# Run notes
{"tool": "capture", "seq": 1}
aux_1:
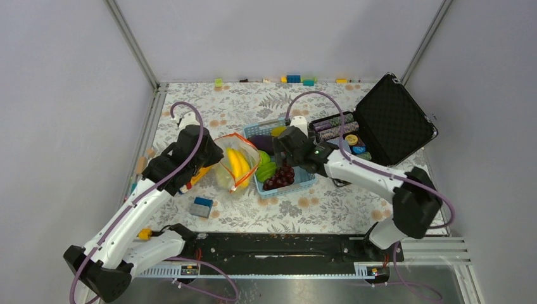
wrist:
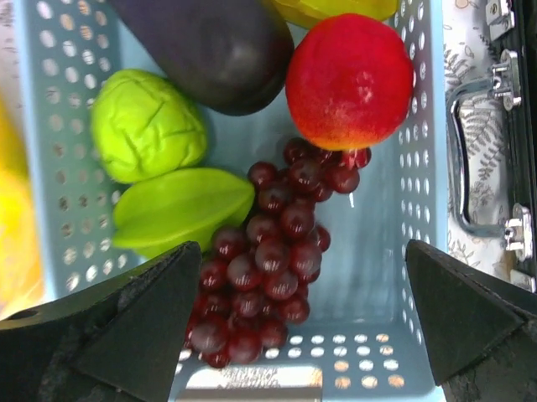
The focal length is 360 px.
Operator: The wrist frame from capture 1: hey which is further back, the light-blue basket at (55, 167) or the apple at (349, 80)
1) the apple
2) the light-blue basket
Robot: 2
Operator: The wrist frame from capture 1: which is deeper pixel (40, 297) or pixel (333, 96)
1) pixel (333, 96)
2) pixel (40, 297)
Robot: 2
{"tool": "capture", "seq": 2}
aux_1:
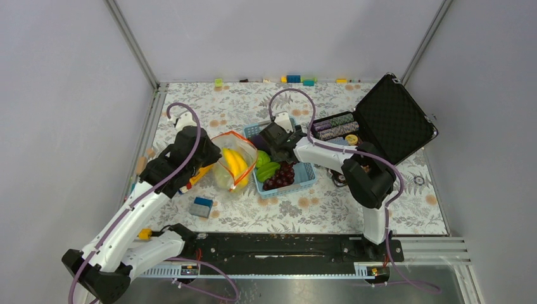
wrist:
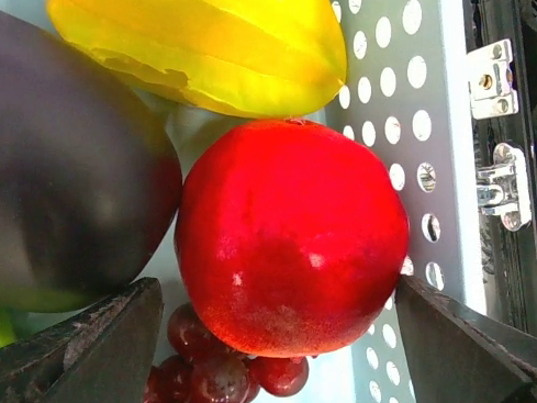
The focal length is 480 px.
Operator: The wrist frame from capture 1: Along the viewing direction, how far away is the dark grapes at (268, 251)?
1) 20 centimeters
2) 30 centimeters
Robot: 1
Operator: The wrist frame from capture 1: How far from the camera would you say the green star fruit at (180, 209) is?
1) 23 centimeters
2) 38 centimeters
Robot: 1
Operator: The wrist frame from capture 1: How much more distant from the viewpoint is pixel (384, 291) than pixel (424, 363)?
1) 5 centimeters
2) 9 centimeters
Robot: 1
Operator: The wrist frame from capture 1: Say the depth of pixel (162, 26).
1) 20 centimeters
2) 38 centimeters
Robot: 1
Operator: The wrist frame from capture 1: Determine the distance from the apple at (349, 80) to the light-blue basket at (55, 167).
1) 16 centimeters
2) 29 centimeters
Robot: 1
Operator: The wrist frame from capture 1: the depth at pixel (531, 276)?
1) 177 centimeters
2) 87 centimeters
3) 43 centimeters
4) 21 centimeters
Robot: 4
